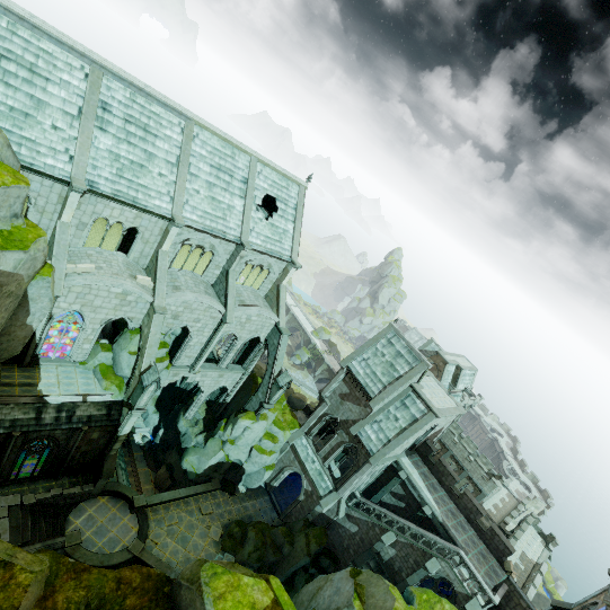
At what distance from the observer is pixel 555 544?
42744mm

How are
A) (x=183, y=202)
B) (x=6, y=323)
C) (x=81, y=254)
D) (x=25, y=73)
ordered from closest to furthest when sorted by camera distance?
(x=6, y=323)
(x=25, y=73)
(x=81, y=254)
(x=183, y=202)

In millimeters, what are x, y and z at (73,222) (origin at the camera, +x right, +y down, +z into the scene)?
(-14202, -5025, 23056)

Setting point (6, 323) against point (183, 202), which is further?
point (183, 202)

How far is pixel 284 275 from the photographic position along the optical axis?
34.2 meters

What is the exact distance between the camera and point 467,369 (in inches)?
2055

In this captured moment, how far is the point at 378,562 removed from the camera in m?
28.9

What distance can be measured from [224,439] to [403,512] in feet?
57.1

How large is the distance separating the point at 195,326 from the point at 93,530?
53.8 feet

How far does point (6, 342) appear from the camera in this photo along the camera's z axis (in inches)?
694

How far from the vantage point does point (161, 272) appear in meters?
25.9

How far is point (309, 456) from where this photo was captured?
34829mm

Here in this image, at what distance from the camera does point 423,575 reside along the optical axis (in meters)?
26.3

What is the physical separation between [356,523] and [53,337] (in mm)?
33337

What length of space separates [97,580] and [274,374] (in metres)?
22.0

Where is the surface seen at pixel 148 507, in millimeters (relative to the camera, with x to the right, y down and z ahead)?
(-12828, 16744, 29662)

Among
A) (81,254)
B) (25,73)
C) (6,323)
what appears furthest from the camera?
(81,254)

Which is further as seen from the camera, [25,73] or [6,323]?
[25,73]

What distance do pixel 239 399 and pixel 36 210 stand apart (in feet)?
76.9

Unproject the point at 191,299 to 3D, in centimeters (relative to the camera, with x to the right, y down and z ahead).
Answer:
(-834, -36, 2700)

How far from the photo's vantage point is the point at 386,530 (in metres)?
29.4

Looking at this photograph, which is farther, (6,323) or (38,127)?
(38,127)

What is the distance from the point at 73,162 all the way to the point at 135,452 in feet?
105
